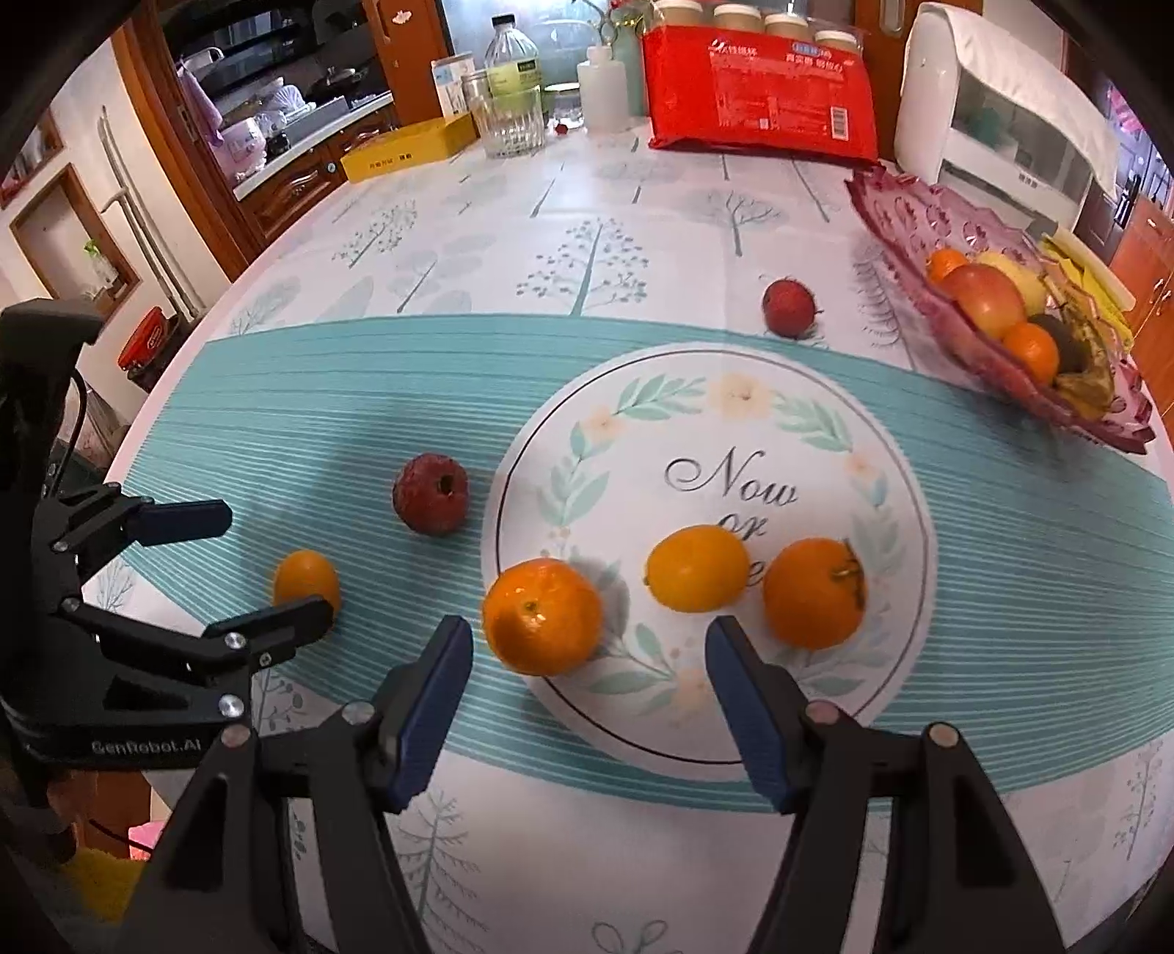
The estimated depth of the yellow box from the camera is 0.43 m.
The estimated depth of the white round printed mat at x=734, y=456 from the camera is 0.19 m.
The estimated depth of the orange from the camera is 0.14 m.
The estimated depth of the dark red fruit from the camera is 0.17 m.
The orange is approximately 0.04 m in width.
